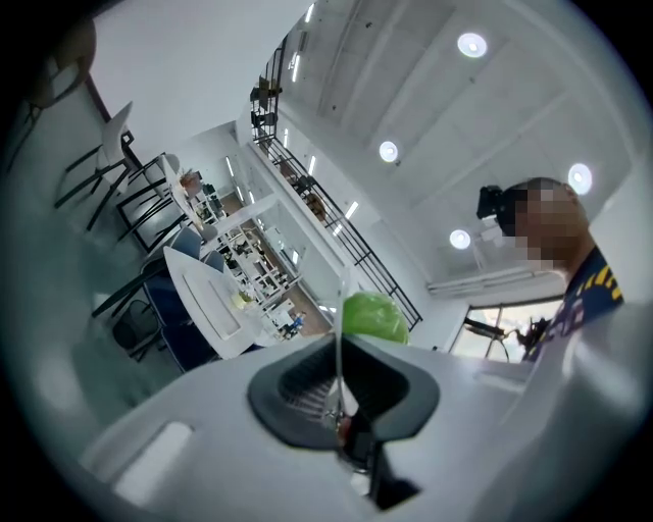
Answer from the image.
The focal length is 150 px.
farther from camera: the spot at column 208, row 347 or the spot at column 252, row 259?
spot at column 252, row 259

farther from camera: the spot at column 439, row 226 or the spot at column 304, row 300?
spot at column 304, row 300

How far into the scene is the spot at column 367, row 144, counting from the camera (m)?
4.5

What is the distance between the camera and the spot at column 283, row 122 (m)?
4.7

